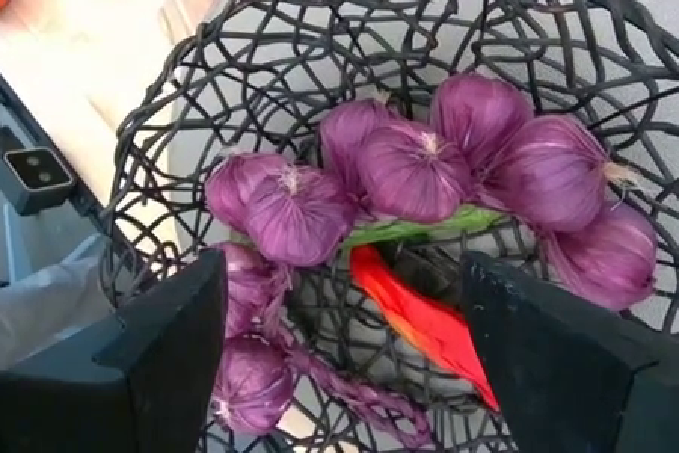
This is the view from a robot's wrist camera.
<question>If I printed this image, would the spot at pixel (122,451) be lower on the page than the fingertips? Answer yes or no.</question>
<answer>Yes.</answer>
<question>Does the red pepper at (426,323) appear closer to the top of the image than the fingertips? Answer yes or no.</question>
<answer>No.</answer>
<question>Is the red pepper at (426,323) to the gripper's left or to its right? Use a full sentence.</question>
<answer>The red pepper at (426,323) is positioned to the gripper's right.</answer>
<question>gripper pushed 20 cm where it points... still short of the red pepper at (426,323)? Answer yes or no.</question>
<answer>no</answer>
